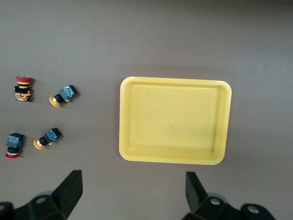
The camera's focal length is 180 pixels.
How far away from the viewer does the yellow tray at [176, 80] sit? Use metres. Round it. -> Approx. 0.53 m
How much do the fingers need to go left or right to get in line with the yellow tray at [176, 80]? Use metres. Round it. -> 0.10 m right
